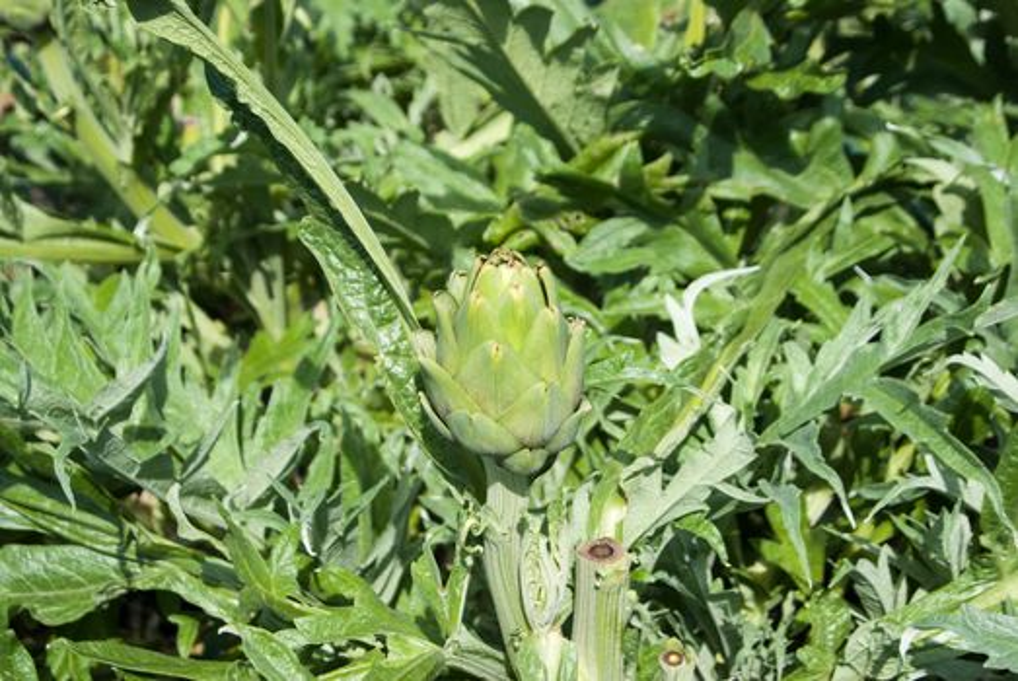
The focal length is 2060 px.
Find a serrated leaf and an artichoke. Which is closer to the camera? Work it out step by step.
Serrated leaf: pixel (931, 434), depth ~ 111.0 cm
Artichoke: pixel (505, 364), depth ~ 94.3 cm
Depths: 94.3 < 111.0
Closer: artichoke
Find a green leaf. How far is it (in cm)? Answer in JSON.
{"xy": [386, 345], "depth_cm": 106.8}
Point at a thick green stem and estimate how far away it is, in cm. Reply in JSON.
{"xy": [109, 158], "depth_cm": 149.0}
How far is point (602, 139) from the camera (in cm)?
139.8
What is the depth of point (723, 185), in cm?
139.0
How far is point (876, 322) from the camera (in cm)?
115.6
